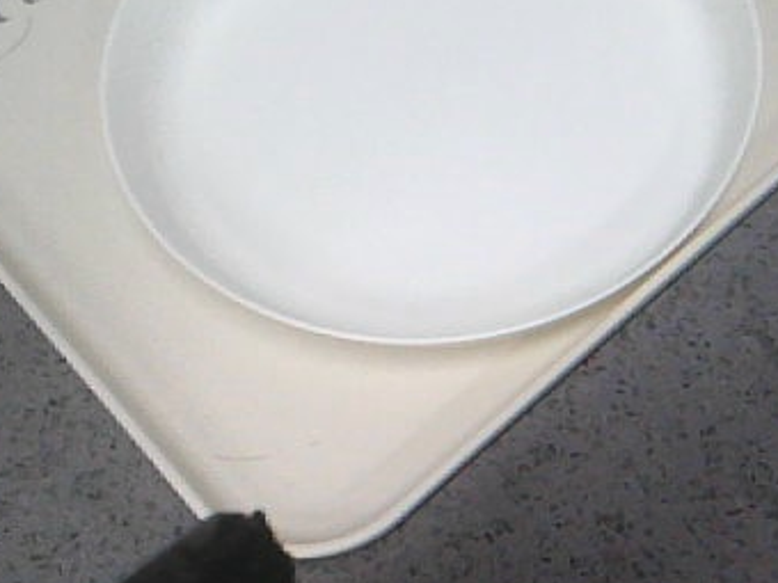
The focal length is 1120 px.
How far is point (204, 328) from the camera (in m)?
0.304
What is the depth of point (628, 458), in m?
0.287
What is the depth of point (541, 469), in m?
0.286
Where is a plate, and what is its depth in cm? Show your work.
Location: (431, 90)
Opposite edges: (101, 93), (758, 93)
Apparent span = 758 - 101 = 657 px
Real span ≈ 18.3 cm
Distance = focal length · real span / apparent span = 1120 · 18.3 / 657 = 31.2 cm
